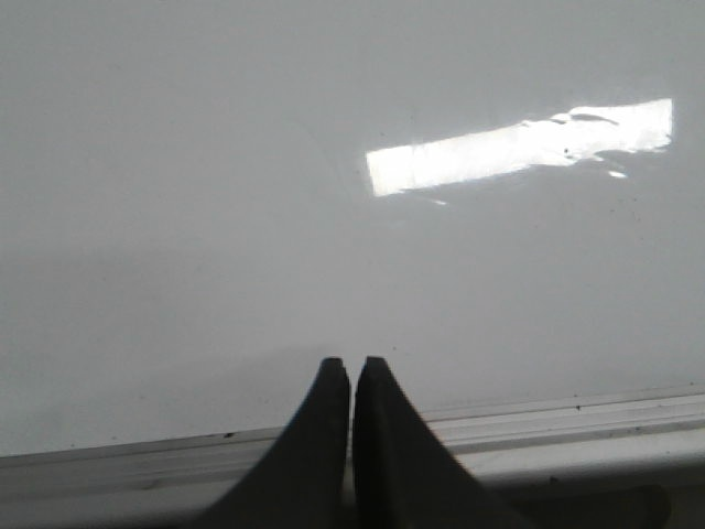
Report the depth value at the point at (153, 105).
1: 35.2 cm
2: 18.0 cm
2
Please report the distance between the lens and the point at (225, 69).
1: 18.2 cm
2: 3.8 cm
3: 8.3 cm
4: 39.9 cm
1
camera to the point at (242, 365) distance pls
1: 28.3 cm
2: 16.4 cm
2
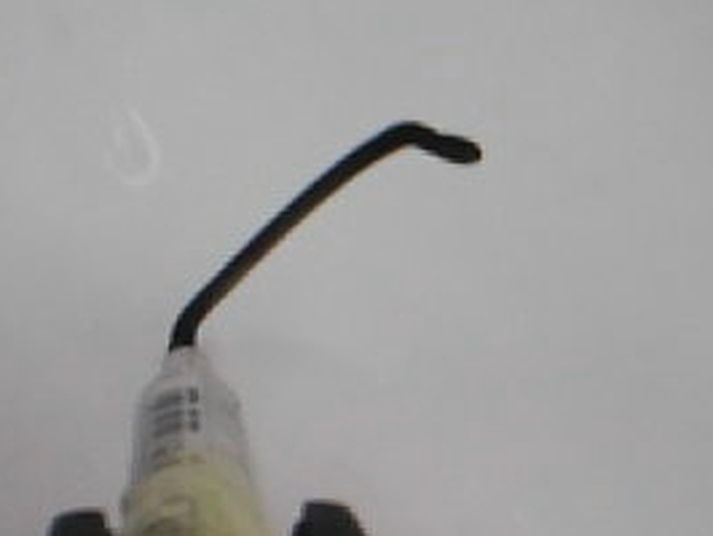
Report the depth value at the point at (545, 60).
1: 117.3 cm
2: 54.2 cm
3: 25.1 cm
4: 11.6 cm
3
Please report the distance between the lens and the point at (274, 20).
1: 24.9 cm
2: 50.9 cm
1
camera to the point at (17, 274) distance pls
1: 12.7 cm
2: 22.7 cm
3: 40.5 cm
2
